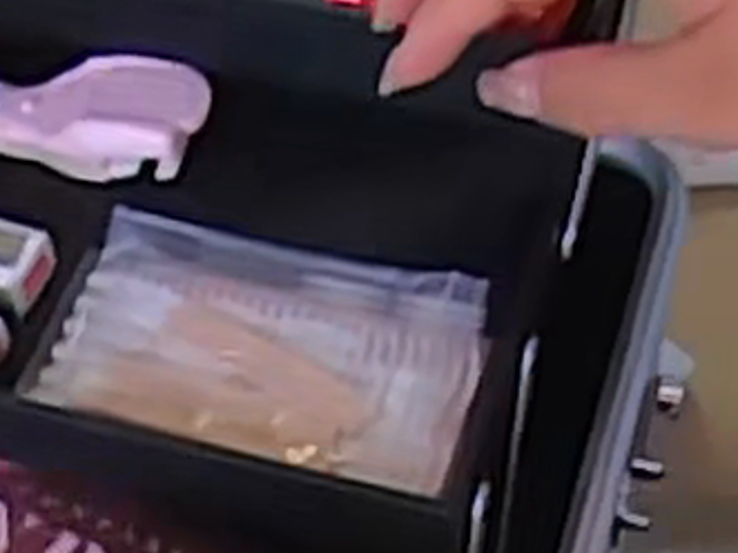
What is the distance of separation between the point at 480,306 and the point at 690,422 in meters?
0.289

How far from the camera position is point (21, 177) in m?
0.498

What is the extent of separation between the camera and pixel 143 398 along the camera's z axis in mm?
434

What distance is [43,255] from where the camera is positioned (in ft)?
1.512

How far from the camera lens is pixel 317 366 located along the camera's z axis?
44.2 centimetres

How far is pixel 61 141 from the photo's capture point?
0.488 meters

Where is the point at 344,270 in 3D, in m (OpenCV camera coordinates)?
(-0.007, -0.001, 0.460)

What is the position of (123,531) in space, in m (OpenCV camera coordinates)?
(-0.062, 0.065, 0.438)

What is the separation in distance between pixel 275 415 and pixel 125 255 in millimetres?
67

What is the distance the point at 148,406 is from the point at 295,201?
0.093 metres

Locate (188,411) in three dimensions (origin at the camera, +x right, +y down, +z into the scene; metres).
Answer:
(-0.045, 0.034, 0.432)

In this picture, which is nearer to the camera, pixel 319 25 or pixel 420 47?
pixel 420 47

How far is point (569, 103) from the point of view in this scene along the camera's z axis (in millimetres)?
380

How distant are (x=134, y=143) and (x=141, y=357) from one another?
6.8 centimetres

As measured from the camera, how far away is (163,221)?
0.465 meters

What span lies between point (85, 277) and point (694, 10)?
18.0 cm

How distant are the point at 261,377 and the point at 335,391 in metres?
0.019

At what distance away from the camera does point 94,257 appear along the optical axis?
1.530 ft

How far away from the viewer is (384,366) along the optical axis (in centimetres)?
43.8
